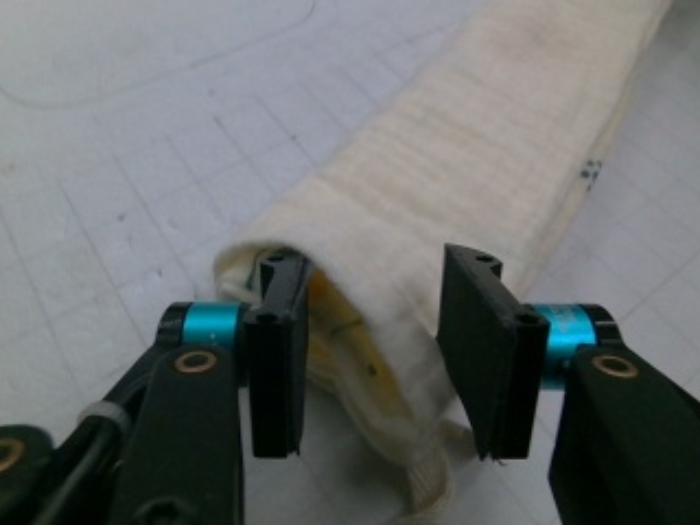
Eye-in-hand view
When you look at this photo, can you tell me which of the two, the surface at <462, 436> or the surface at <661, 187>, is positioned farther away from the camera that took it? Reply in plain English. the surface at <661, 187>
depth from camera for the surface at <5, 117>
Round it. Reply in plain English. Estimated at 17 cm.
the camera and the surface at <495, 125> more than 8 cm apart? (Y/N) Y.
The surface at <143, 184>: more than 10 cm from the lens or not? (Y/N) Y.
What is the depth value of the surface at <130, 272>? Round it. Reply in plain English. Its depth is about 14 cm.
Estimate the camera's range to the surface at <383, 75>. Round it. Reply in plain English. 20 cm or so.
